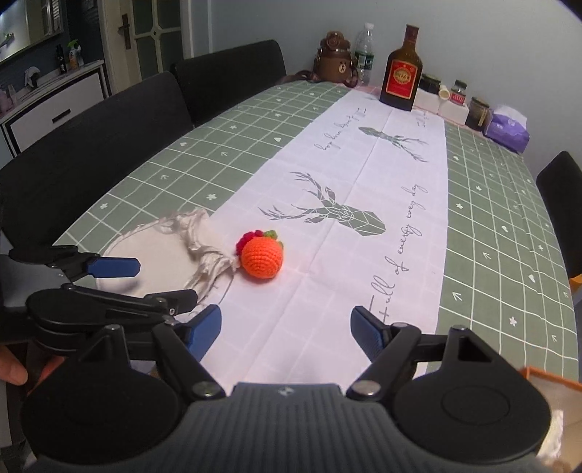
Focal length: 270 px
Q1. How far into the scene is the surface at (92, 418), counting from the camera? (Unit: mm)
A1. 37 mm

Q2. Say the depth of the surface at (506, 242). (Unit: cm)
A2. 34.0 cm

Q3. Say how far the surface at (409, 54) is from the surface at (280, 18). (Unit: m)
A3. 0.493 m

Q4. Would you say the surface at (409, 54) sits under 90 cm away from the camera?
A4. yes

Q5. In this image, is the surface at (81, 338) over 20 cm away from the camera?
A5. no

